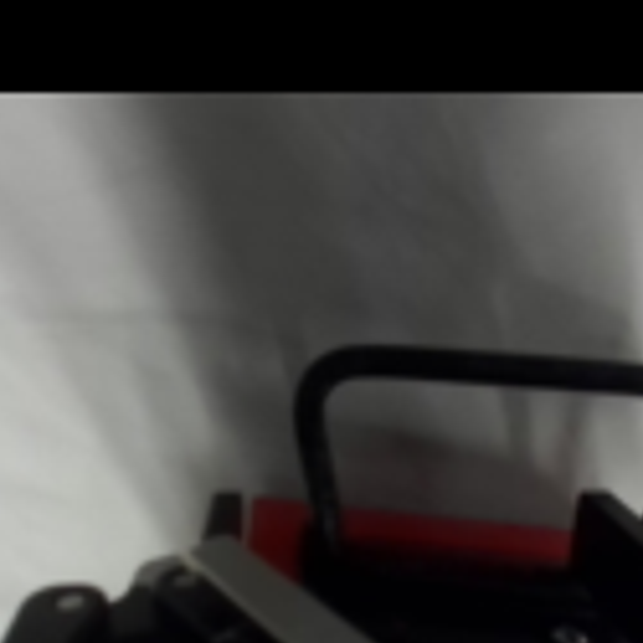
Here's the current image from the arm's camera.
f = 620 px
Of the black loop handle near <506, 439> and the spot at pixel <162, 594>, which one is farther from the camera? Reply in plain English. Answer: Of the spot at pixel <162, 594> and the black loop handle near <506, 439>, the more remote from the camera is the black loop handle near <506, 439>.
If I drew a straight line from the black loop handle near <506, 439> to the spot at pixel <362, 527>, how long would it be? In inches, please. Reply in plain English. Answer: Going straight from the black loop handle near <506, 439> to the spot at pixel <362, 527> covers 2.2 inches.
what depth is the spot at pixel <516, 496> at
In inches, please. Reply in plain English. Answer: The camera sees the spot at pixel <516, 496> at a depth of 7.9 inches.
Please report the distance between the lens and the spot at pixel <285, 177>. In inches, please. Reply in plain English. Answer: Relative to the camera, the spot at pixel <285, 177> sits at a depth of 6.8 inches.
